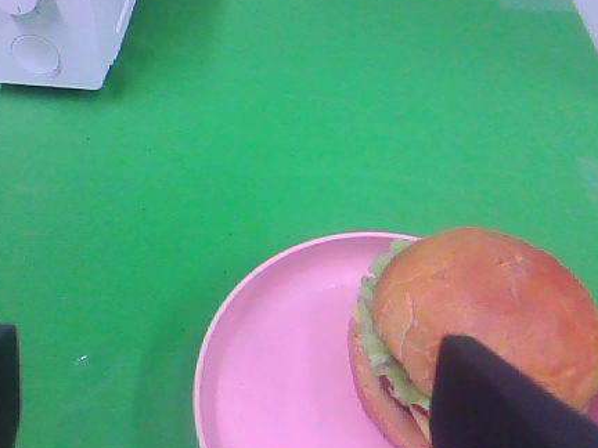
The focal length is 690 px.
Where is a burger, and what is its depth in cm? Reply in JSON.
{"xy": [485, 285], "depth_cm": 29.9}
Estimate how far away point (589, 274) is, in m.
0.440
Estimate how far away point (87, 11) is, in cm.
46.9
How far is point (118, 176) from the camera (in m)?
0.483
